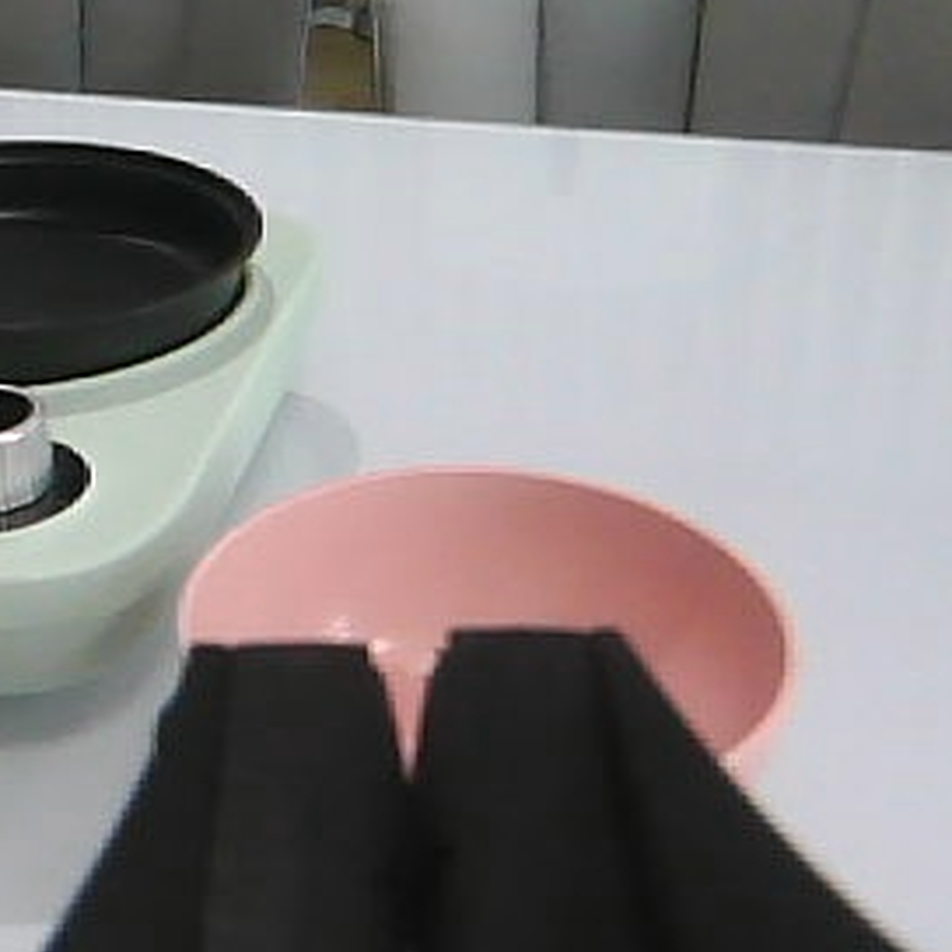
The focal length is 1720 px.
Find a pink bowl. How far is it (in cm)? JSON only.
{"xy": [390, 561], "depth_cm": 42.4}
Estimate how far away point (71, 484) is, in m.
0.42
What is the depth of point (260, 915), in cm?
8.4
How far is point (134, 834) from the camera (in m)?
0.09
